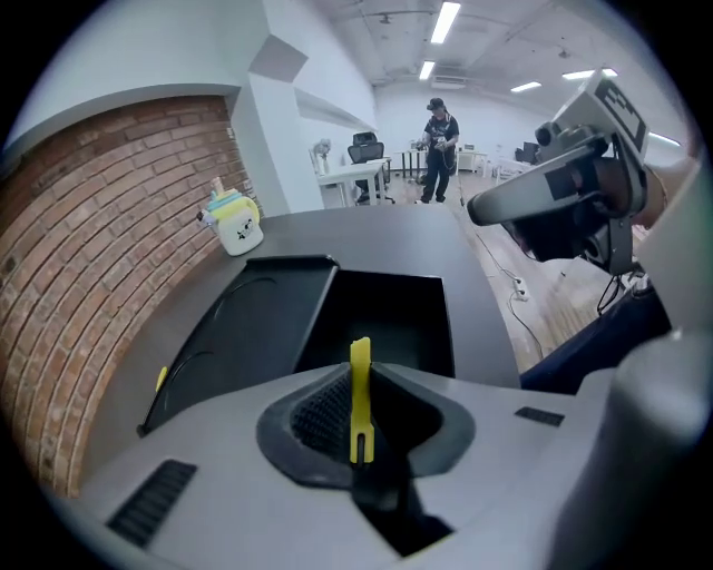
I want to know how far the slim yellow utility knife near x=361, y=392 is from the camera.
It's about 0.102 m away.
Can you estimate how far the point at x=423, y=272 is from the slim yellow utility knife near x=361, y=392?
Just about 0.207 m.
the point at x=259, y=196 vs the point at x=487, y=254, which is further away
The point at x=487, y=254, I'd say.
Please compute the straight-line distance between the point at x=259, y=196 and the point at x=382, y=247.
I'd say 0.885 m.
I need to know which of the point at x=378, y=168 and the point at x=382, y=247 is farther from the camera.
Probably the point at x=378, y=168.
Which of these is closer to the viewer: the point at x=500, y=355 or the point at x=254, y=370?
The point at x=254, y=370, I think.
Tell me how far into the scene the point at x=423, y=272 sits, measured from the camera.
Approximately 0.256 m.
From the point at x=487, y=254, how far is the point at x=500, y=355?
1.786 m or so.
